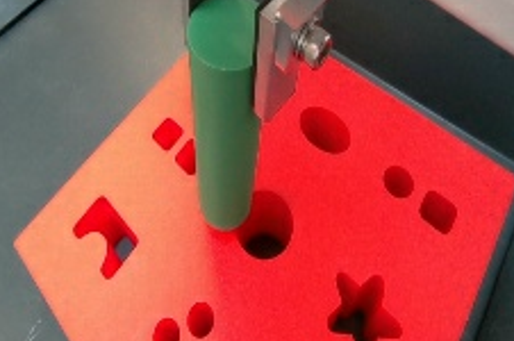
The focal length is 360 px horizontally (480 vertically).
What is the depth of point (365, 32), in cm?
31.6
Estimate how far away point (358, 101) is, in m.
0.256
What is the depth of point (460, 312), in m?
0.186
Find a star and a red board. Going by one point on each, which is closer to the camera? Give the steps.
Star: pixel (362, 314), depth ≈ 22.7 cm
Red board: pixel (351, 283), depth ≈ 20.2 cm
Depths: 20.2 < 22.7
Answer: red board
